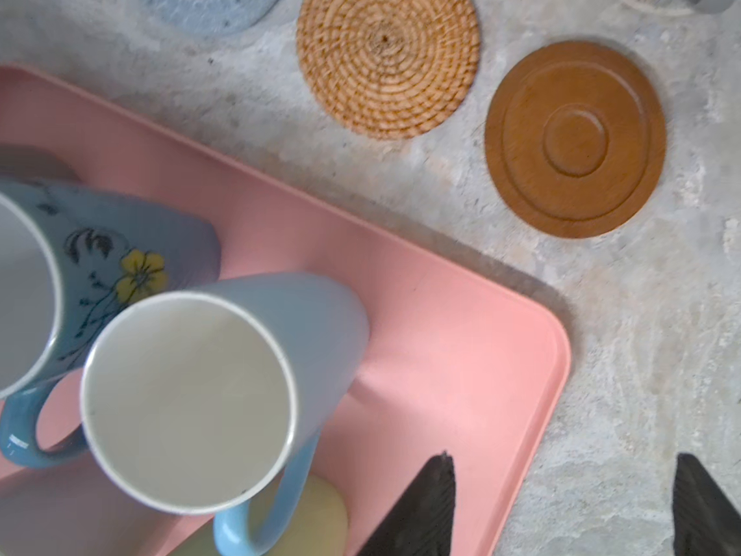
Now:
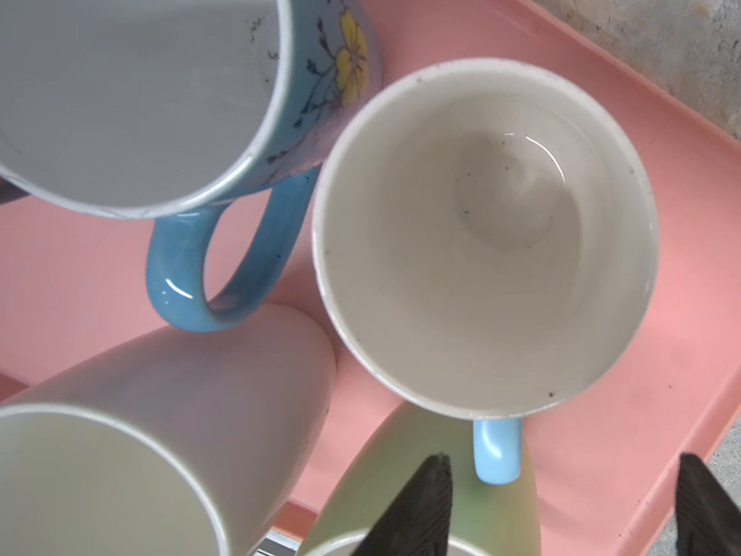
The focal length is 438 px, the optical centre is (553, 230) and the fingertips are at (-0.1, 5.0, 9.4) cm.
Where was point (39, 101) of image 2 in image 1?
out of view
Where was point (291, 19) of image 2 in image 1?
[61, 284]
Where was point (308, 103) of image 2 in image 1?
[86, 321]
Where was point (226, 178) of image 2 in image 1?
[30, 373]
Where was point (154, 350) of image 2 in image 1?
[12, 487]
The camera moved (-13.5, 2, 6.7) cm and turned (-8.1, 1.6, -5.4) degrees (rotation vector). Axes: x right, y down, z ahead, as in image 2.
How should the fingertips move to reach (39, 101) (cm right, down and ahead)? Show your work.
In image 1: out of view, so can't triangulate
Depth ~ 10.4 cm
Right of the camera = (x - centre x) * depth / focal length = (39 - 553) * 10.4 / 438 = -12.2 cm
Down from the camera = (y - centre y) * depth / focal length = (101 - 230) * 10.4 / 438 = -3.1 cm
Offset = (right, down, depth) - fingertips = (-12.2, -3.1, 10.4) - (-0.1, 5.0, 9.4) = (-12.1, -8.1, 1.0) cm
Is that point where the fingertips would close? no
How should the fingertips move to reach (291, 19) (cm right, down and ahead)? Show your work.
In image 1: (61, 284)
Lens distortion: small
Corrected for the turn = (61, 284) rotated by (8.1, -1.6, 5.4) degrees = (32, 174)
Disparity in x = 32 - 291 = -259 px
Pixels from centre = 32 - 553 = -521 px
Depth = (focal length * move right - pixels from centre * move ahead) / disparity = (438 * (-13.5) - (-521) * 6.7) / (-259) = (-5913 - (-3490.7)) / (-259) = -2422.3 / (-259) = 9.4 cm
Right of the camera ~ -5.6 cm
Down from the camera ~ -4.2 cm
Offset = (right, down, depth) - fingertips = (-5.6, -4.2, 9.4) - (-0.1, 5.0, 9.4) = (-5.5, -9.2, 0.0) cm
Is that point where the fingertips would close? no
